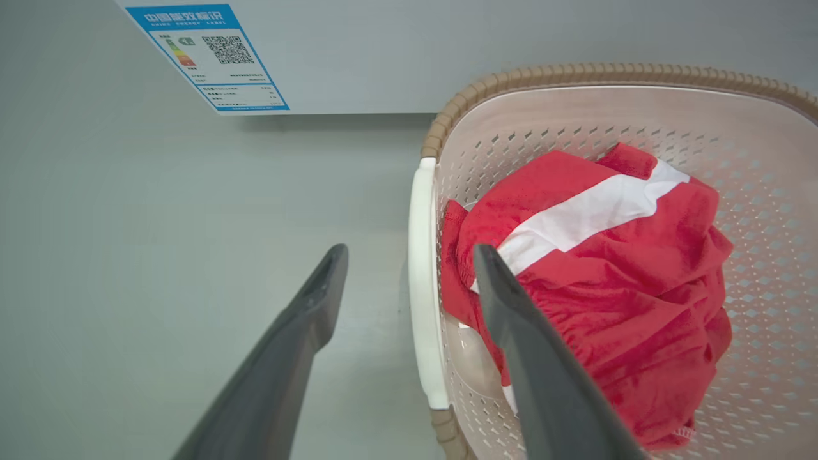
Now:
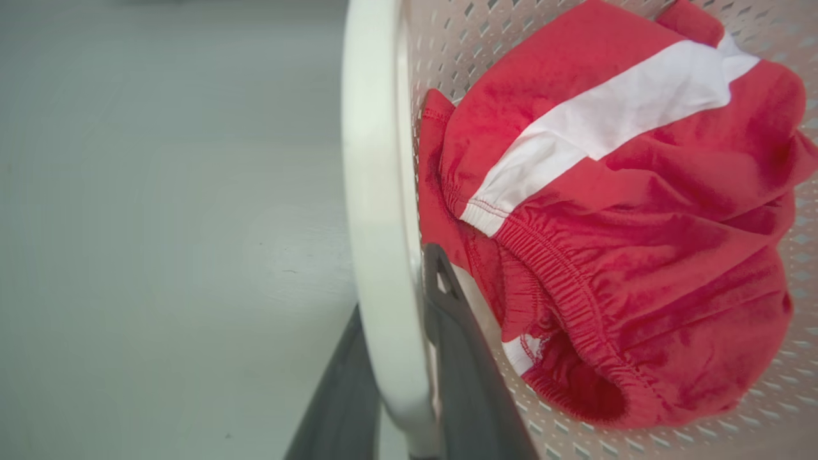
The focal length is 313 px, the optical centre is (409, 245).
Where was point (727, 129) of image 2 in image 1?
[659, 229]
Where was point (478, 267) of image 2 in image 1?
[484, 326]
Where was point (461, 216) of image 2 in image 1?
[471, 287]
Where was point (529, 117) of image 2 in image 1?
[517, 221]
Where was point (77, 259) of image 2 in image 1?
[187, 306]
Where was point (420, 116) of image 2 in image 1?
[443, 217]
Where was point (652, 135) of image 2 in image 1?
[605, 234]
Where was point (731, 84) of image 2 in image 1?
[658, 200]
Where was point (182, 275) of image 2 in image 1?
[262, 322]
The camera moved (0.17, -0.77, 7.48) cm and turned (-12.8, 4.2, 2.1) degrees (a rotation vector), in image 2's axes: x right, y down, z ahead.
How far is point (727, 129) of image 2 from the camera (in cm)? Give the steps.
In image 1: (659, 229)
Lens distortion: too large to triangulate
Depth ≈ 14.7 cm
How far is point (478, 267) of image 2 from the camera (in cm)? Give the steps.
In image 1: (484, 326)
Lens distortion: small
Without the rotation = (484, 326) rotated by (12.8, -4.2, -2.1) degrees = (460, 251)
Shift in x = 460 - 478 = -18 px
Pixels from centre = 460 - 409 = 51 px
Depth = (focal length * move right - pixels from centre * move ahead) / shift = (313 * 0.17 - 51 * 7.48) / (-18) = (53.21 - 381.48) / (-18) = -328.27 / (-18) = 18.2 cm
